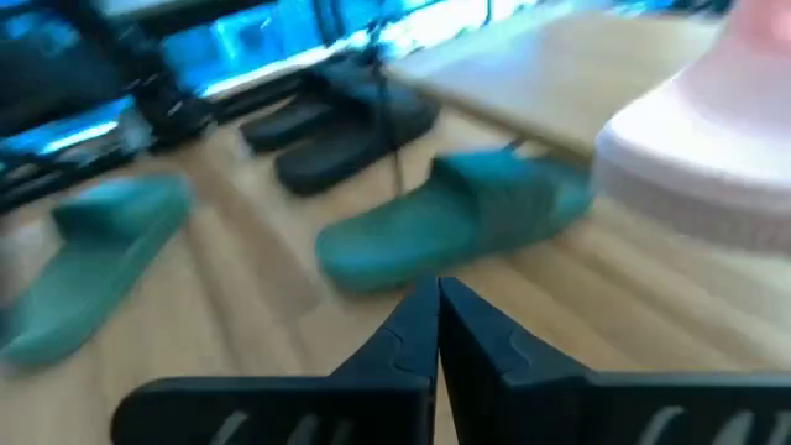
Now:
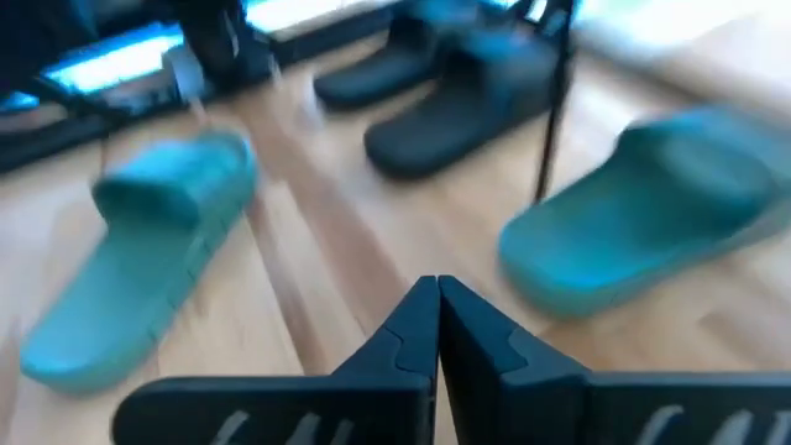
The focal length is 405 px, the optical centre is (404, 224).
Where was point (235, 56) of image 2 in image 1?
[171, 116]
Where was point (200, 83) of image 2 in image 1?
[147, 138]
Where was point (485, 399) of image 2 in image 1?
on the gripper
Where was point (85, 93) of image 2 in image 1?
[48, 152]
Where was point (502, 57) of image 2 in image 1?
[381, 100]
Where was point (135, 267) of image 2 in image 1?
[83, 272]
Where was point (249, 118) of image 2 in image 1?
[187, 162]
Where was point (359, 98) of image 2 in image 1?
[274, 138]
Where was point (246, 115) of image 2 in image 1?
[185, 160]
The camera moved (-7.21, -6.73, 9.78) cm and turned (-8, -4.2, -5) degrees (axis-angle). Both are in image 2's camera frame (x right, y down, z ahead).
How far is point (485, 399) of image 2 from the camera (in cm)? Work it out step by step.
In image 1: it moves with the camera, so can't triangulate
Depth by eye ≈ 6.5 cm
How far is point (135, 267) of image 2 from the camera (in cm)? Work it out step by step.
In image 1: (83, 272)
Lens distortion: small
Without the rotation = (83, 272) rotated by (8, 4.2, 5) degrees = (129, 189)
Parallax in y = 189 - 267 = -78 px
Pixels from centre = 189 - 224 = -35 px
Depth = (focal length · move down - pixels from centre · move ahead) / parallax = (405 · (-6.73) - (-35) · 9.78) / (-78) = (-2725.65 - (-342.3)) / (-78) = -2383.35 / (-78) = 30.6 cm
